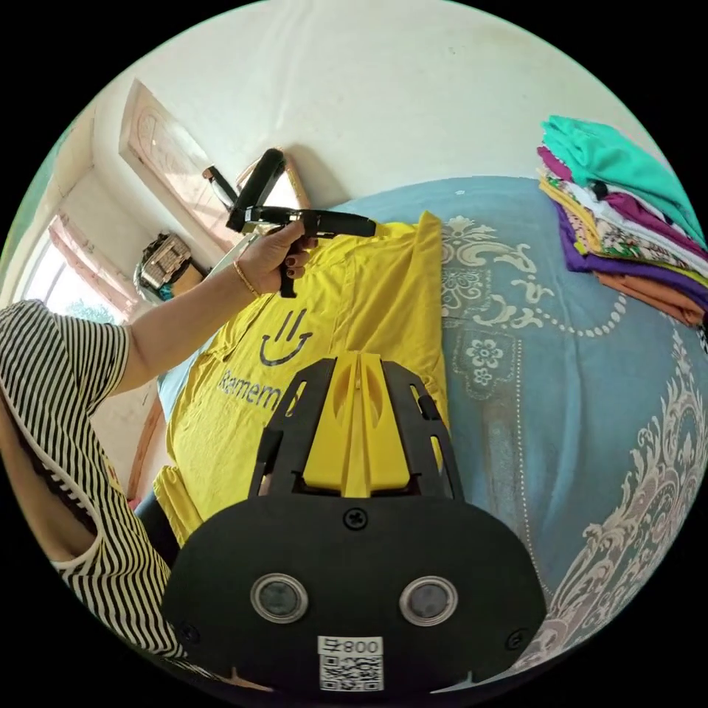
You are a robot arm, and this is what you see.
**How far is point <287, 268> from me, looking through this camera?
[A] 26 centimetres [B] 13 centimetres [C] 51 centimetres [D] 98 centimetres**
A

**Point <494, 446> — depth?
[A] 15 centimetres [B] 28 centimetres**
A

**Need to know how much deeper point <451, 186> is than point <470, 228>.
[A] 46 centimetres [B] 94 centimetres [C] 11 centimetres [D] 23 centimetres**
C

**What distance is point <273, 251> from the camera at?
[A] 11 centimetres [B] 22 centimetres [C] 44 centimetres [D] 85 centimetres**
B

